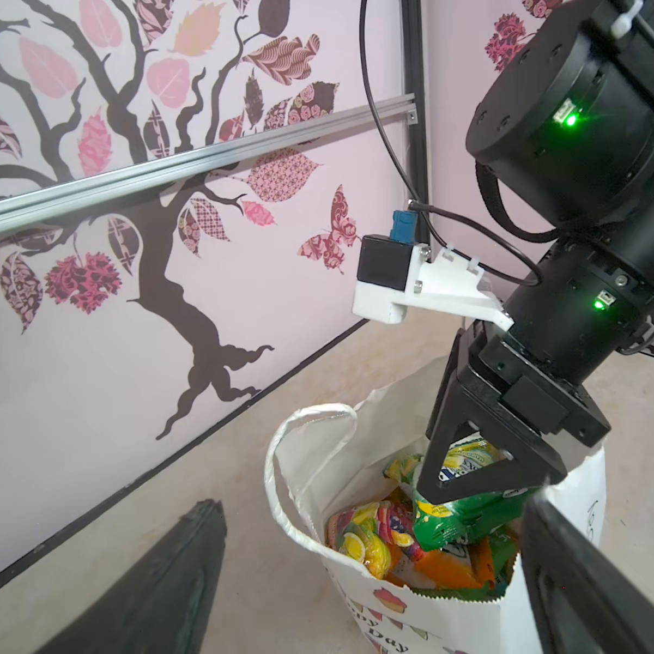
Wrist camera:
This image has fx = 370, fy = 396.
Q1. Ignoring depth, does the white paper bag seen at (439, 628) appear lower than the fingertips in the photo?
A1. yes

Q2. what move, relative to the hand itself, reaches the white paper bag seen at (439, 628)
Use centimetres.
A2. right 4.1 centimetres, down 14.6 centimetres, forward 4.4 centimetres

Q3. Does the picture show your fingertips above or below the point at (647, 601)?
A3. above

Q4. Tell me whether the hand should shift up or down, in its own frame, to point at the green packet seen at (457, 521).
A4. down

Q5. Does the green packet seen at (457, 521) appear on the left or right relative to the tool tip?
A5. right

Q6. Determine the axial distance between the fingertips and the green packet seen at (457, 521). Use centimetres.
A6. 12.7 centimetres

